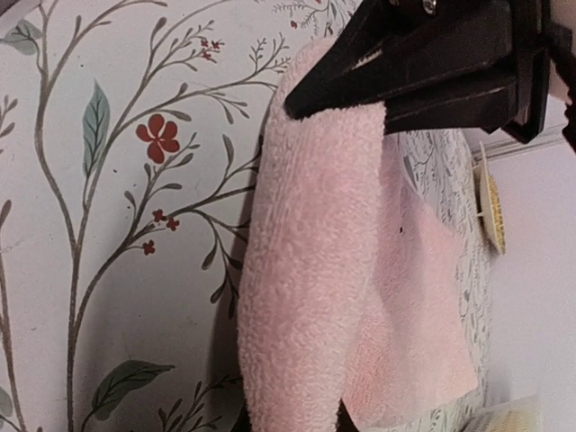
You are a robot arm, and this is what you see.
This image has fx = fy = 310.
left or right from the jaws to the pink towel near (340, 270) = Right.
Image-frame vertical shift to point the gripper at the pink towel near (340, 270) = Up.
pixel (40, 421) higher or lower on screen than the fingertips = Lower.
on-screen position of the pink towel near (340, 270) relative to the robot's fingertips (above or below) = Above.
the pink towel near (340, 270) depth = 7.5 cm.
